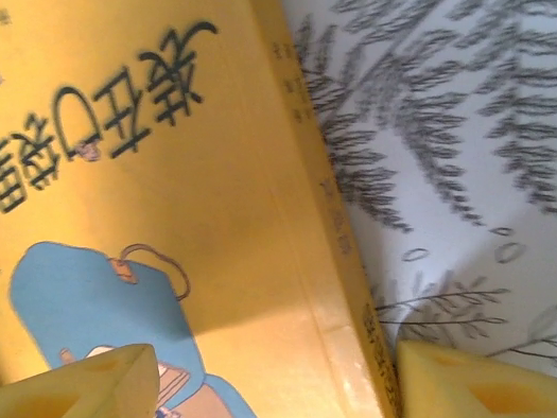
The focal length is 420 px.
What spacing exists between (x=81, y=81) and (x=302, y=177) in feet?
0.166

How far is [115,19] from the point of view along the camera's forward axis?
0.250 feet

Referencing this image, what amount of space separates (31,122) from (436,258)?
0.093 m

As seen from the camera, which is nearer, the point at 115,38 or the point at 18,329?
the point at 115,38

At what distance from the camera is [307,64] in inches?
3.17

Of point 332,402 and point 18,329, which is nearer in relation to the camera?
point 332,402

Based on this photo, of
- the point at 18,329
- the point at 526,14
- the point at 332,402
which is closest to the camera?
the point at 526,14

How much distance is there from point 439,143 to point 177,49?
5.1 cm

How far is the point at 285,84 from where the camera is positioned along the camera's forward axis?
73 millimetres

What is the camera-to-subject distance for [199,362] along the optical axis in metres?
0.098

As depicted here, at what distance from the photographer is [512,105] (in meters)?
0.070

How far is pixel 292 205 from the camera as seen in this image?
7.6 cm

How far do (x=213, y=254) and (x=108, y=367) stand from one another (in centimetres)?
2.9

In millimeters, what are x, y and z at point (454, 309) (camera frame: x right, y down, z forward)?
(36, 20, 85)

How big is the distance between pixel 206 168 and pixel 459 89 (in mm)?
48

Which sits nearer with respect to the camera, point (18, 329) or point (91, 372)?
point (91, 372)

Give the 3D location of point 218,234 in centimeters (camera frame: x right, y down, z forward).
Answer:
(-1.2, 0.5, 8.4)

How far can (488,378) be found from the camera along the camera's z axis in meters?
0.073

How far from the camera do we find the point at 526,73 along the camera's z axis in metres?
0.068

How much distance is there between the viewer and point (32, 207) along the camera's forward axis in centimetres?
10.2

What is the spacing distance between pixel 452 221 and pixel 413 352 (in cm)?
2.7

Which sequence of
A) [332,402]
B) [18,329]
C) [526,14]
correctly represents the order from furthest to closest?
[18,329] > [332,402] > [526,14]

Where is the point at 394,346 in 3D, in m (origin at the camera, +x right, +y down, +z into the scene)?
(0.025, 0.030, 0.091)
